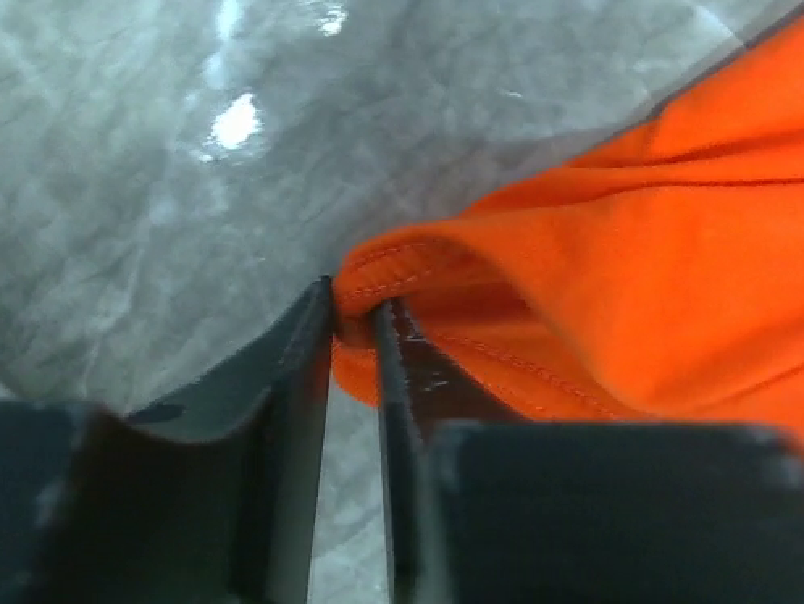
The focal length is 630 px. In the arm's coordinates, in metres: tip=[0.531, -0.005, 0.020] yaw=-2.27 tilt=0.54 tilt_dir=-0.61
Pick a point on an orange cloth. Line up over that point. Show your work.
Orange cloth: pixel (698, 272)
Spot straight below the gripper: (353, 298)
Offset right in the image: about 0.078 m
Offset up in the image: about 0.010 m
Image right, in the arm's axes = (cos(yaw), sin(yaw)) = (cos(-2.27), sin(-2.27)) = (-0.644, -0.765)
Image up, in the arm's axes = (-sin(yaw), cos(yaw)) = (0.765, -0.644)
Move = offset right * image right + offset up * image up = 0.078 * (-0.644, -0.765) + 0.010 * (0.765, -0.644) = (-0.043, -0.066) m
Target = tip + move = (0.531, -0.005) + (-0.043, -0.066) = (0.488, -0.071) m
Length of the move = sqrt((-0.043)^2 + (-0.066)^2) = 0.079 m
Already lined up (within 0.02 m)? 0.079 >= 0.02, so no
